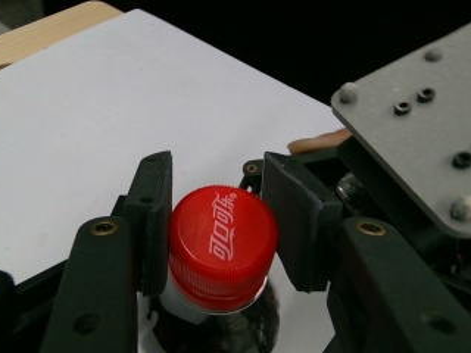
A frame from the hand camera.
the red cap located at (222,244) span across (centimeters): 2.9
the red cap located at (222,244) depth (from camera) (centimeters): 8.7
